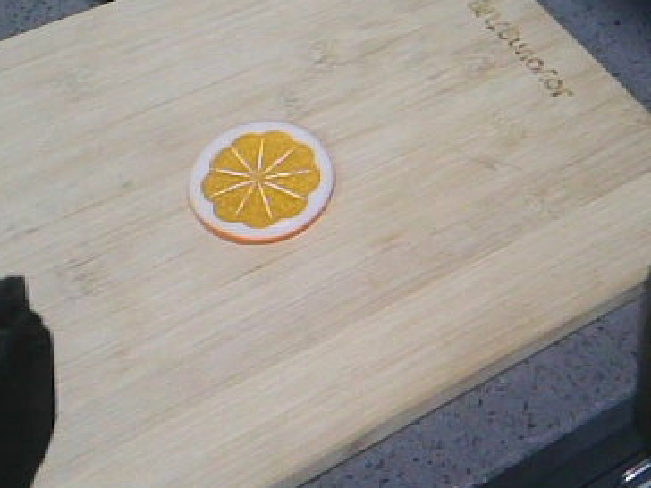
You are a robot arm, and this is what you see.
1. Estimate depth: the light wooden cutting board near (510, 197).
13.5 in
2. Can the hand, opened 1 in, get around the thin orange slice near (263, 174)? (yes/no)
no
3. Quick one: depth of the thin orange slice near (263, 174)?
13.7 in
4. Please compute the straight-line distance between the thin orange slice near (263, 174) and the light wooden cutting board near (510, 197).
3.9 in
